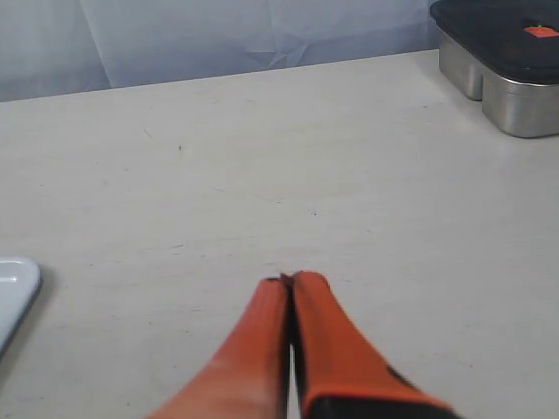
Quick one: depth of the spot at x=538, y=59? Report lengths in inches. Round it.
about 17 inches
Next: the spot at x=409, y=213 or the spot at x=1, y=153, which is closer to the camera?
the spot at x=409, y=213
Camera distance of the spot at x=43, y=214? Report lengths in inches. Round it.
about 18 inches
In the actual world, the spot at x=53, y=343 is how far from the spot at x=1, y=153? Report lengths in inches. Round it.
about 12 inches
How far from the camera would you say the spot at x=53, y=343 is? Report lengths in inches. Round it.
about 13 inches
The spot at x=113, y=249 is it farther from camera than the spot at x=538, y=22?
no
